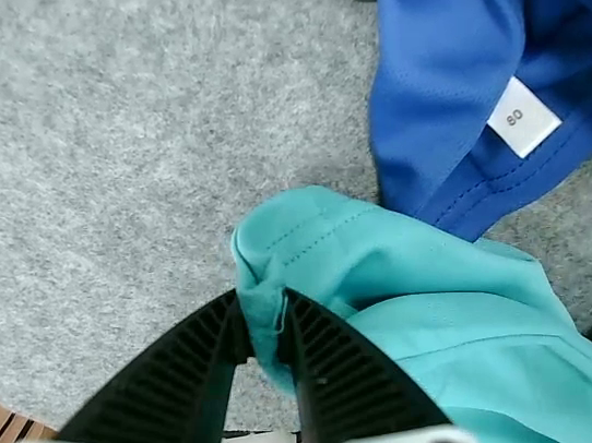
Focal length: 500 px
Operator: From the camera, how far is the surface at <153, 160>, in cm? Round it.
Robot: The surface at <153, 160> sits about 17 centimetres away.
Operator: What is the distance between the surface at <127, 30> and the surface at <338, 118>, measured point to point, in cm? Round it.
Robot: 7 centimetres or so.
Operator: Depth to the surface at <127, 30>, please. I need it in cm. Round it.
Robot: Roughly 14 centimetres from the viewpoint.
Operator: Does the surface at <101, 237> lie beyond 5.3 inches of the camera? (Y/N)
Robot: Y
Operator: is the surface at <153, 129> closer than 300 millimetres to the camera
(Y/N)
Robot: Y
